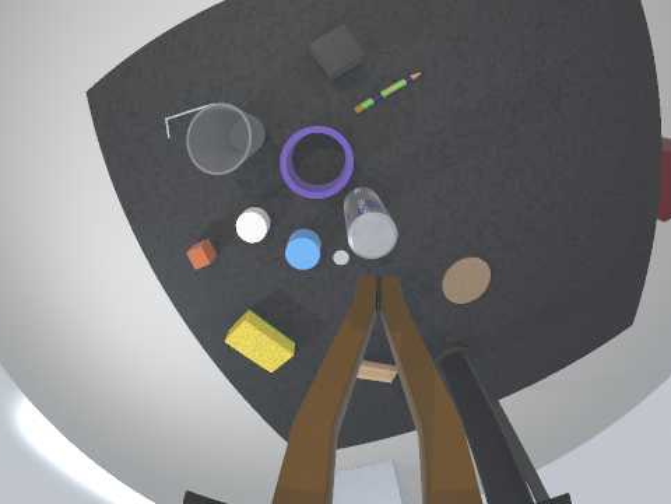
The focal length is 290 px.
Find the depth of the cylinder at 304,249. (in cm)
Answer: 41
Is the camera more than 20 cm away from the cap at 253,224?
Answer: yes
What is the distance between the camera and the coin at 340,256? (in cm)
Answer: 46
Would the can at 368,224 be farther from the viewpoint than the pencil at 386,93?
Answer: no
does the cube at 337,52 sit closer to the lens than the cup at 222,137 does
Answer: yes
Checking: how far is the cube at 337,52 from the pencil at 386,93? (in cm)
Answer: 9
